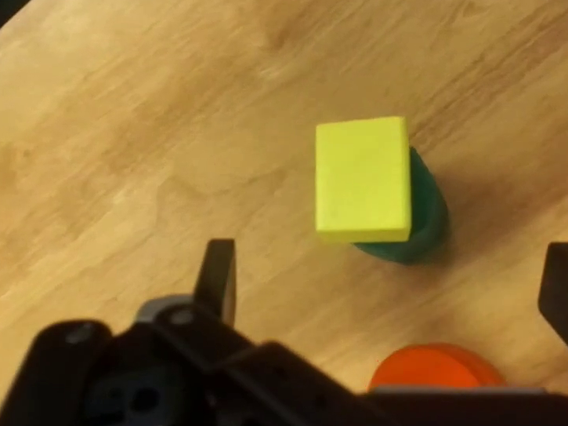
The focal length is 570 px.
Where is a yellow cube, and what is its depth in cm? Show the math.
Position in the image: (363, 146)
Edges: (363, 120), (363, 242)
Span in pixels = 242 − 120 = 122 px
True span ≈ 3.7 cm
Distance from the camera = focal length × true span ÷ span in pixels = 570 × 3.7 ÷ 122 = 17.3 cm
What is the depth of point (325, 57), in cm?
25.9
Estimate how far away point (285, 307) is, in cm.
23.9
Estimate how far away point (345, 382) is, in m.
0.223
